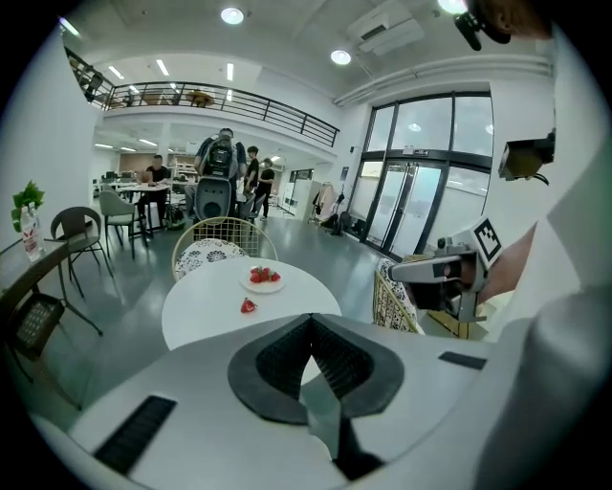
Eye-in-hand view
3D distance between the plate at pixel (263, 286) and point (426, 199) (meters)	3.62
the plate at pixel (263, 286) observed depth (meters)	0.44
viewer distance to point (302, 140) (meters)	3.87
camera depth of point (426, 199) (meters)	2.56
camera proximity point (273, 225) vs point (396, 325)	point (396, 325)
